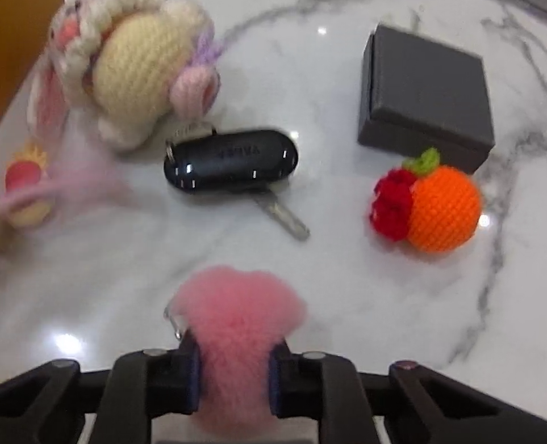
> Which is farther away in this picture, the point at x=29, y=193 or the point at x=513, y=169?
The point at x=513, y=169.
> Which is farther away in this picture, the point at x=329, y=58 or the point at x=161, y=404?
The point at x=329, y=58.
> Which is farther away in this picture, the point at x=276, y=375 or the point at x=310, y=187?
The point at x=310, y=187.
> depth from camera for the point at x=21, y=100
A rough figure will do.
23 cm.
